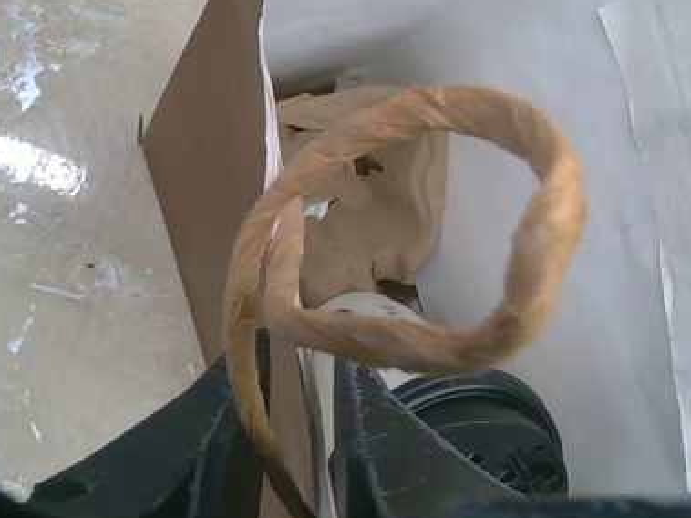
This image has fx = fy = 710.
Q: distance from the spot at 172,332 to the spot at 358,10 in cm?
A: approximately 20.6 cm
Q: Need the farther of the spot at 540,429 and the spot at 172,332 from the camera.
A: the spot at 172,332
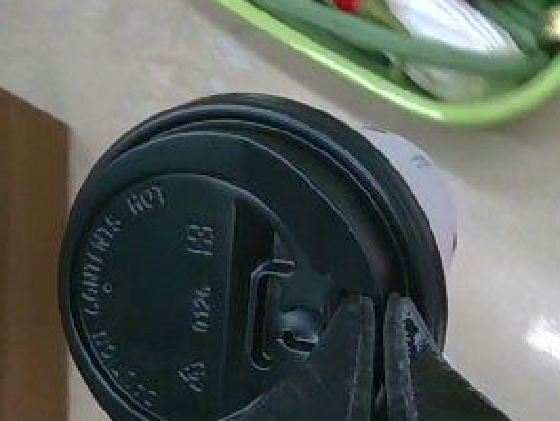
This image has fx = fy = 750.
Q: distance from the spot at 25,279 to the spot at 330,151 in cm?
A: approximately 34.1 cm
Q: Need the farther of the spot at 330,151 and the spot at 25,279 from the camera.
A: the spot at 25,279
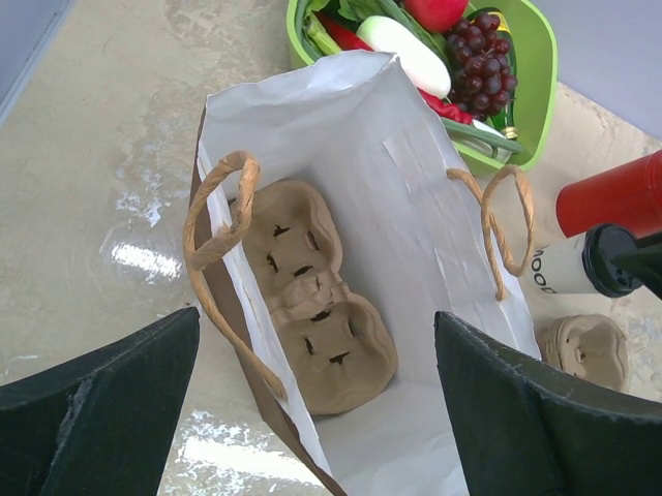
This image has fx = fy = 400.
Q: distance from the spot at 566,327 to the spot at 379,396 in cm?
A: approximately 28.2 cm
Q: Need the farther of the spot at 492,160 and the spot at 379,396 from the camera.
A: the spot at 492,160
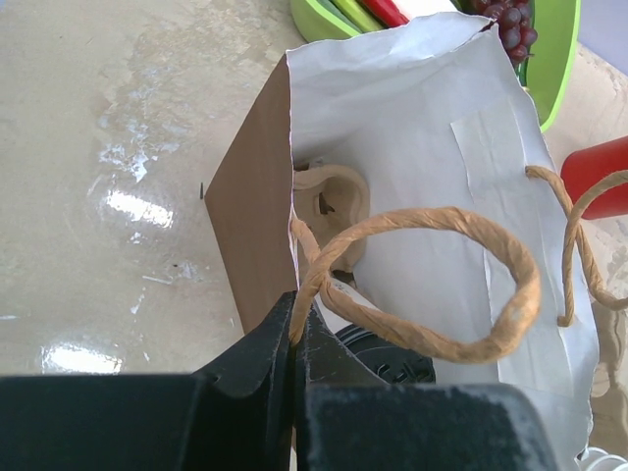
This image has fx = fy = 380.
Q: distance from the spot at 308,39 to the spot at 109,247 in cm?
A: approximately 30.0 cm
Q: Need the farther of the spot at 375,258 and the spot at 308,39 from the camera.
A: the spot at 308,39
